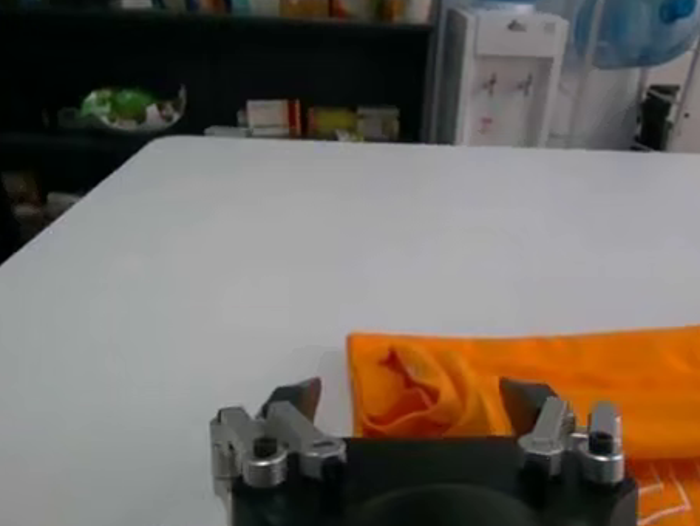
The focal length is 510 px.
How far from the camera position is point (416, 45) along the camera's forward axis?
1.728m

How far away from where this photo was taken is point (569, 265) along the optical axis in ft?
1.230

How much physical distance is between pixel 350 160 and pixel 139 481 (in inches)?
16.30

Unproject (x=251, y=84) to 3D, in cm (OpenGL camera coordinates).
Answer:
(-34.4, 62.6, -182.1)

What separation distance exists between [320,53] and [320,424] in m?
1.706

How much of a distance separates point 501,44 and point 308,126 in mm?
721

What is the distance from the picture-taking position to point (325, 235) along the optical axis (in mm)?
416

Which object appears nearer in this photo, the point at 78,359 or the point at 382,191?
the point at 78,359

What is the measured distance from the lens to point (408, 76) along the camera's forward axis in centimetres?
178.8

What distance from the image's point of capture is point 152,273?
14.43 inches

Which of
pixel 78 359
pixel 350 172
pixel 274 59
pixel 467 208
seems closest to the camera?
pixel 78 359

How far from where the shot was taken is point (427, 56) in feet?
5.506

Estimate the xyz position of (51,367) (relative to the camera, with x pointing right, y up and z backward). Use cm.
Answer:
(-16.0, -5.6, -28.5)

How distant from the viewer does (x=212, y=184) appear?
1.652 ft

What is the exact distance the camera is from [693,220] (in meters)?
0.443

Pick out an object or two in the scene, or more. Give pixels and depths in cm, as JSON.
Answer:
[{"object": "shirt", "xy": [635, 389], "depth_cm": 26.4}]

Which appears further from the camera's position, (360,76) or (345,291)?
(360,76)

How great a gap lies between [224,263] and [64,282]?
0.105m
